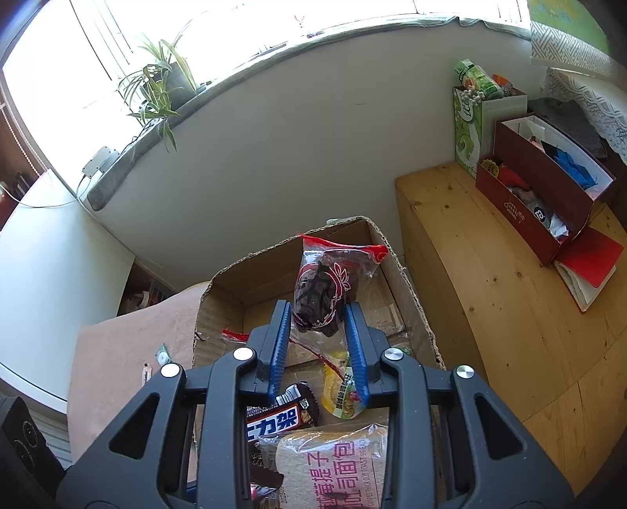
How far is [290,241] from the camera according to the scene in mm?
205

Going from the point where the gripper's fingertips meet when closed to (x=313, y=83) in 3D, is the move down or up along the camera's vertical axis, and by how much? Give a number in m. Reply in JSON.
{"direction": "up", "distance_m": 0.397}

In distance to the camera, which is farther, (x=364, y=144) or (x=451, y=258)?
(x=364, y=144)

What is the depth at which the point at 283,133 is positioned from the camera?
0.53m

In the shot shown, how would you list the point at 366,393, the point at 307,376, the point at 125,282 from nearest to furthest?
1. the point at 366,393
2. the point at 307,376
3. the point at 125,282

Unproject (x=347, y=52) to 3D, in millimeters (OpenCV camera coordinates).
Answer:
(71, -421, 393)

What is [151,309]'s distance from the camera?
331 millimetres

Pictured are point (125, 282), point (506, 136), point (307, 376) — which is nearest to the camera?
point (307, 376)

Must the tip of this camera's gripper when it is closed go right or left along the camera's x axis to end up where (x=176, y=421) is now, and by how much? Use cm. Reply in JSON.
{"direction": "left", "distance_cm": 4.1}

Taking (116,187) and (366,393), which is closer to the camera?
(366,393)

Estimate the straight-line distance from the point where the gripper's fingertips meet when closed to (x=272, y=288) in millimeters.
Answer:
122

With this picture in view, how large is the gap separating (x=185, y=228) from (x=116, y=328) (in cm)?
42.0

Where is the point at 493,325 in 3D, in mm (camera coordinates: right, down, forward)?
(337, 148, 347)

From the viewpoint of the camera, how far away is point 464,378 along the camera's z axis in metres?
0.06

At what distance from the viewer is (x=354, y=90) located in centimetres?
46.4

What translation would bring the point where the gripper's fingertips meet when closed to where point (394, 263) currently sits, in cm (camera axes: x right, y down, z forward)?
(5.3, -2.6, 3.1)

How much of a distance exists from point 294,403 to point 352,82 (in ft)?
1.91

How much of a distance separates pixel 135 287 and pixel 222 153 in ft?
2.38

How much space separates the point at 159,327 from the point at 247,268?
0.696ft

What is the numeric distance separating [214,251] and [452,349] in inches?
31.02

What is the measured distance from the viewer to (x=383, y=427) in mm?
111

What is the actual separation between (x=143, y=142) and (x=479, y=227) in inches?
33.94

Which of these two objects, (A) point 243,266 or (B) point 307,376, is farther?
(A) point 243,266

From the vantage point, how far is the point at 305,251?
0.426 ft

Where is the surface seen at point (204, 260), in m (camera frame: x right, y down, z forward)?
(-0.402, 0.048, 0.819)

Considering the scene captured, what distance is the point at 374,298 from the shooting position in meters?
0.21

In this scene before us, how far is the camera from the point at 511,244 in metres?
0.41
